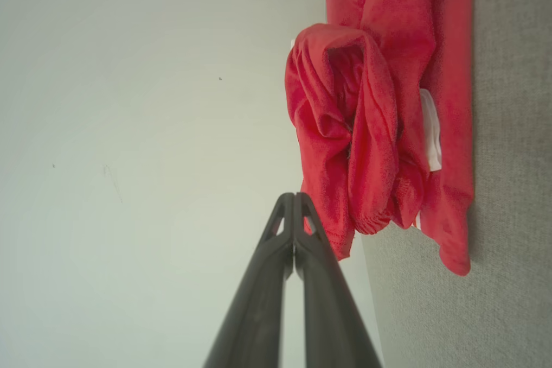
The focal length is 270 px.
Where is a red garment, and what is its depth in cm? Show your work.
Location: (389, 48)
Edges: (295, 126), (471, 126)
Span in the image = 471 - 295 = 176 px
True span ~ 12.6 cm
Distance = focal length * true span / span in the image = 270 * 12.6 / 176 = 19.3 cm
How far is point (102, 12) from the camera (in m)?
0.486
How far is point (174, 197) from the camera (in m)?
0.592
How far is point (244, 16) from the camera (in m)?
0.507
